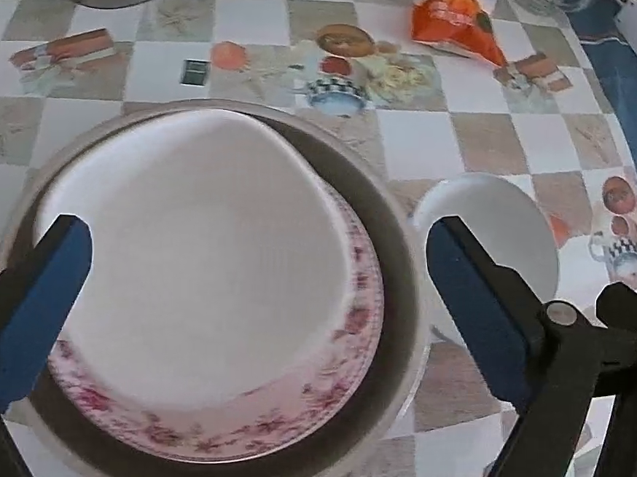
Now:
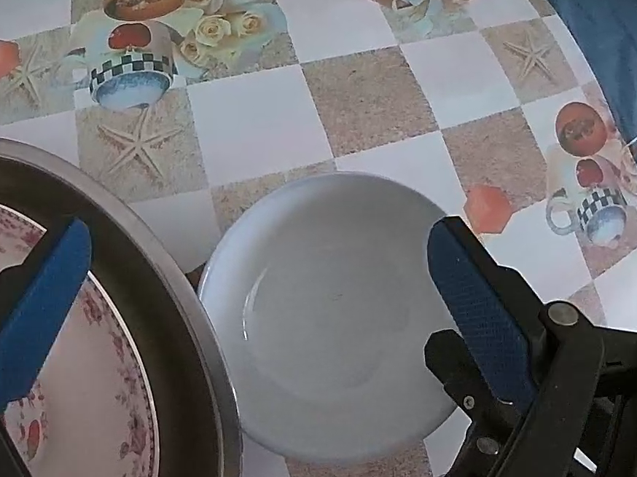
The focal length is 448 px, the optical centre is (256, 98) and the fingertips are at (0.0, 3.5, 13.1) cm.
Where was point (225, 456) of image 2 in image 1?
[416, 353]
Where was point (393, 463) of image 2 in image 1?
[482, 391]
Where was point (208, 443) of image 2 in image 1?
[404, 341]
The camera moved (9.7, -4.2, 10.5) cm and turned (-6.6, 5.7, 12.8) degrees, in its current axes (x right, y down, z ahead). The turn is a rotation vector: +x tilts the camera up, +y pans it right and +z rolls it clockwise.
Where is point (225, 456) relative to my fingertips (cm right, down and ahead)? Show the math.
In image 1: (416, 353)
Lens distortion: too large to triangulate
Estimated depth ≈ 11.3 cm
Right of the camera ≈ -1.0 cm
Down from the camera ≈ 11.8 cm
Offset = (right, down, depth) − fingertips = (-1.0, 11.8, 11.3) − (0.0, 3.5, 13.1) = (-1.0, 8.3, -1.8) cm
Would closing now pinch that exact spot? no
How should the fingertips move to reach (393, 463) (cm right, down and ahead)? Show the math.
In image 1: (482, 391)
Lens distortion: too large to triangulate
Estimated depth ≈ 15.6 cm
Right of the camera ≈ 6.7 cm
Down from the camera ≈ 17.8 cm
Offset = (right, down, depth) − fingertips = (6.7, 17.8, 15.6) − (0.0, 3.5, 13.1) = (6.7, 14.3, 2.5) cm
Would closing now pinch that exact spot? no
